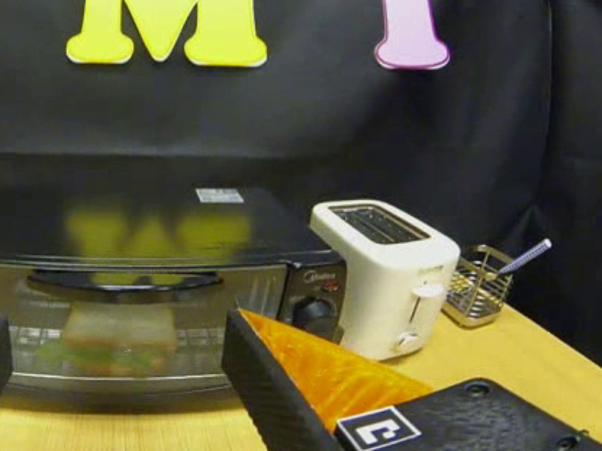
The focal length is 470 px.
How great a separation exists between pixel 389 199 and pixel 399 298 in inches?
18.16

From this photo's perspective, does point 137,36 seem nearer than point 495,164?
Yes

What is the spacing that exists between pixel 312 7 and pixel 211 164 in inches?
14.21

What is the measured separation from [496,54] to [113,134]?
32.50 inches

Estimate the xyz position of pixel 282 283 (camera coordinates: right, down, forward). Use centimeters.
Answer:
(-1.3, 5.2, 36.9)

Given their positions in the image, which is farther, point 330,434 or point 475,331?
point 475,331

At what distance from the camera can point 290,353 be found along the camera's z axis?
0.13 meters

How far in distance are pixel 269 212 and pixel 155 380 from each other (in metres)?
0.21

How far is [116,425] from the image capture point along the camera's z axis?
383mm

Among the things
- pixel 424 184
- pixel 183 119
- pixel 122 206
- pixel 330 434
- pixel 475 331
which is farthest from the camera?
pixel 424 184

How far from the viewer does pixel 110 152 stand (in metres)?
0.70

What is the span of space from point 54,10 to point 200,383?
2.163 feet

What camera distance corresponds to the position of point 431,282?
48.5 cm

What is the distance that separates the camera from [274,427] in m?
0.11

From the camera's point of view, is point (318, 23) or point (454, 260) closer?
point (454, 260)

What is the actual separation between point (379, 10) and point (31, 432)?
0.89 meters

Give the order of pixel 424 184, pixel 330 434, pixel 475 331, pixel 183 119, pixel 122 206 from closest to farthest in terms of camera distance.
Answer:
pixel 330 434, pixel 122 206, pixel 475 331, pixel 183 119, pixel 424 184

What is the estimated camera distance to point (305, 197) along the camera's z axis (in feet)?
2.75

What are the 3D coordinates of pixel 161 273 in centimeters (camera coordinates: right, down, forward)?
(-9.7, 4.1, 32.2)

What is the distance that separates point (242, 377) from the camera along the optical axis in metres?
0.14

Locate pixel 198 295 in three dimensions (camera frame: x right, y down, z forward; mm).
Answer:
(-73, 60, 341)

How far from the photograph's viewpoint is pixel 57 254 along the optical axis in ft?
1.00

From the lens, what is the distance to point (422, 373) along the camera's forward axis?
52.9 cm
